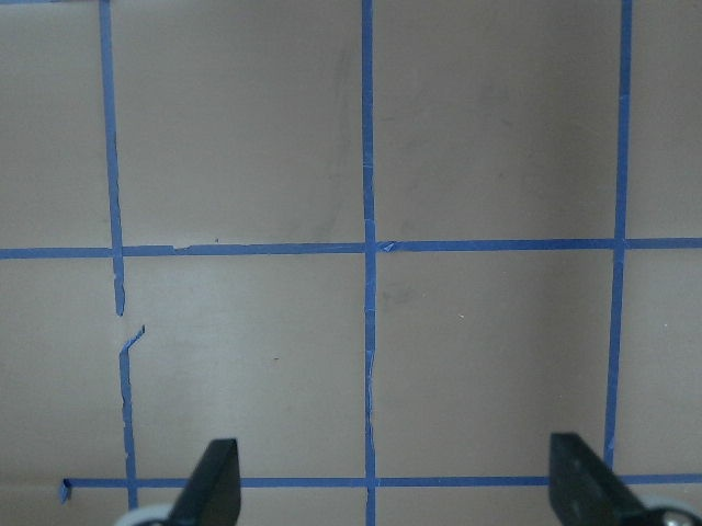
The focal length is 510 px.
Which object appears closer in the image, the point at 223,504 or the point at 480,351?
the point at 223,504

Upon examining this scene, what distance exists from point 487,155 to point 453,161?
3.2cm

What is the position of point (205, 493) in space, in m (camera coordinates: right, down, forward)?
(-0.033, 0.052, 0.116)

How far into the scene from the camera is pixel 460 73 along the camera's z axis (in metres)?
0.46

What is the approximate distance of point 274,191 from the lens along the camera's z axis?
0.48 meters

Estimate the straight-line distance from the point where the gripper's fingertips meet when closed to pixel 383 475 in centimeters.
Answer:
38.0

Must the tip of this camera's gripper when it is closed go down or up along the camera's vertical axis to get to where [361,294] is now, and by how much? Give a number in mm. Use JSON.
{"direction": "up", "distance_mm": 29}

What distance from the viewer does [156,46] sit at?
0.47 meters

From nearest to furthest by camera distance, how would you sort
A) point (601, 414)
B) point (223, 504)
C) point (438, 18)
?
point (223, 504) < point (438, 18) < point (601, 414)

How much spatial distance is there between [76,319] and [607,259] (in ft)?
1.69

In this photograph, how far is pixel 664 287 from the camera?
18.99 inches

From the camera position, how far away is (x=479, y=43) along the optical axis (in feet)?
1.51

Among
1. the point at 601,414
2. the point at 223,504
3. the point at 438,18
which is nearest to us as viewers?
the point at 223,504

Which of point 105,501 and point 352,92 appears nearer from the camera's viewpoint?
point 352,92

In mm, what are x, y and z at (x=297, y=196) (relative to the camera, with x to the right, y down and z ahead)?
(-52, -64, 479)

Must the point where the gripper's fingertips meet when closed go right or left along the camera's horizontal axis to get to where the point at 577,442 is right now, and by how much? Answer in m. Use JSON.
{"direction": "right", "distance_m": 0.048}

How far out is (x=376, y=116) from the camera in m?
0.47

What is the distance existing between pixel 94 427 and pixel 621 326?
0.53 meters

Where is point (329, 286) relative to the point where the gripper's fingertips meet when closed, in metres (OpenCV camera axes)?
(-0.034, -0.037, 0.328)

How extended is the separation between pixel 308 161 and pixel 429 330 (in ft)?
0.65

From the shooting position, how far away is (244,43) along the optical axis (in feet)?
1.52

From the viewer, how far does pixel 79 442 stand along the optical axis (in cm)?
51.0

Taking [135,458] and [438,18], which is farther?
[135,458]

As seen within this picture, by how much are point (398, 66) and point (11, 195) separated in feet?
1.27

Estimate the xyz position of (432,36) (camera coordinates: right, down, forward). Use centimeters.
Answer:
(7.3, -20.7, 46.1)

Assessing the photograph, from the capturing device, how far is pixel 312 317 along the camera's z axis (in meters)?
0.49

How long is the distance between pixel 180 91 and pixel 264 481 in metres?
0.39
